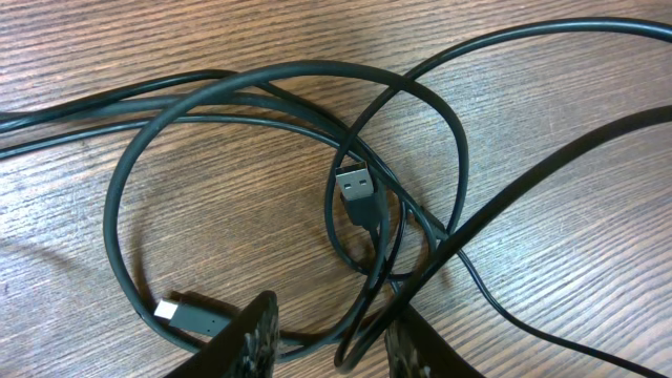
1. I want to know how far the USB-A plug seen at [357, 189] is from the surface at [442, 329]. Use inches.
around 4.1 in
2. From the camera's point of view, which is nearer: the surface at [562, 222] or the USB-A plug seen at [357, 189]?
the USB-A plug seen at [357, 189]
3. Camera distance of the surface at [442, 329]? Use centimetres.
around 18.8 cm
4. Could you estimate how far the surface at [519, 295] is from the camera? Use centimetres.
around 20.3 cm
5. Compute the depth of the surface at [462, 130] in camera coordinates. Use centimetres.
around 17.3 cm
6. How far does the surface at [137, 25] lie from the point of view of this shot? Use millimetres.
around 125 mm
